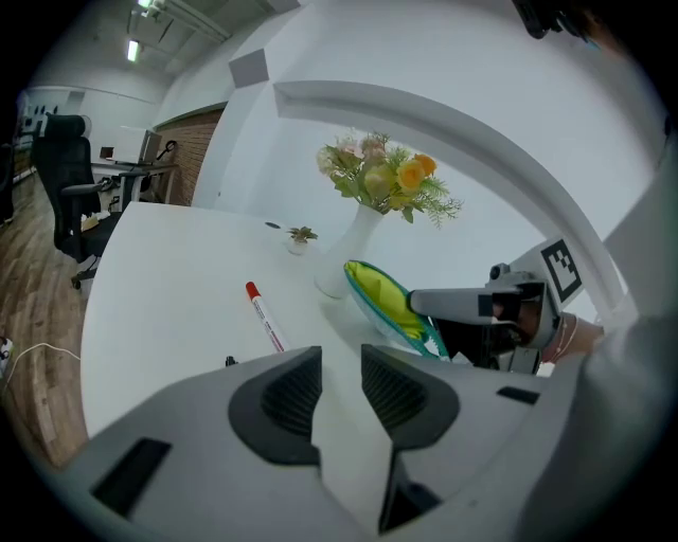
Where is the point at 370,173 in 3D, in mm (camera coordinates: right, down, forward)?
(53, -173, 254)

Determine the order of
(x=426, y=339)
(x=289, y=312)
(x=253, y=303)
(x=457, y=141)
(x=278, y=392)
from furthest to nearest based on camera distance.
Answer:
(x=457, y=141) > (x=289, y=312) > (x=253, y=303) > (x=426, y=339) > (x=278, y=392)

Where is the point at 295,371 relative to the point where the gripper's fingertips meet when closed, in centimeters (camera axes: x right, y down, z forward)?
(-3.3, 0.3, -3.1)

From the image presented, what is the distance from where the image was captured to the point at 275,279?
30.9 cm

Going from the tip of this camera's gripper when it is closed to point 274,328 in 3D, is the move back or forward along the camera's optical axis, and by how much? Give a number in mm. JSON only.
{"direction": "forward", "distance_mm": 78}

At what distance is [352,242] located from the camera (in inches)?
12.33

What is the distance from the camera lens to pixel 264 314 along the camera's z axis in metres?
0.20

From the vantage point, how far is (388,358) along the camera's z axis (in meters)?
0.09

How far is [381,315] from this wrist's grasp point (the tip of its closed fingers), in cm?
5.8

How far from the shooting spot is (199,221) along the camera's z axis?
0.36 m

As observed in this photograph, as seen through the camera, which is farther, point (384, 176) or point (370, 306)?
point (384, 176)

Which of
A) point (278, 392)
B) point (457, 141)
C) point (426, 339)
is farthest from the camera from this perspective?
point (457, 141)

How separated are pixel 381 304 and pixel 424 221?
1.919 ft

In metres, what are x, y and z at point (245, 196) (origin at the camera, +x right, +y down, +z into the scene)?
(-0.627, -0.496, 0.915)

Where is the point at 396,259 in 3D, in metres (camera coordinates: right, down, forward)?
(0.244, -0.048, 0.663)

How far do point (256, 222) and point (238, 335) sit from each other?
52.8 cm

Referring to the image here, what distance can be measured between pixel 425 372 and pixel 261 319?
0.664 feet

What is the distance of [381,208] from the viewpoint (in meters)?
0.30

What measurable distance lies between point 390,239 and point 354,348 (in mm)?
532

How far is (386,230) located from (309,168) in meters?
0.51

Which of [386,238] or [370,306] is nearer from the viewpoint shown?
[370,306]

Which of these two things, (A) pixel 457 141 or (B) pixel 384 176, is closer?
(B) pixel 384 176

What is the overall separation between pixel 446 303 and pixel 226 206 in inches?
46.16

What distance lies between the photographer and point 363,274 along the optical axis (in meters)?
0.17

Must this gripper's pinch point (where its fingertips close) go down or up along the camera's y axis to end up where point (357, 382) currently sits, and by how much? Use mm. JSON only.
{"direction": "down", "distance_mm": 92}

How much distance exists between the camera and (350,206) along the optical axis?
700mm

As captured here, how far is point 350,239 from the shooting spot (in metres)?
0.32
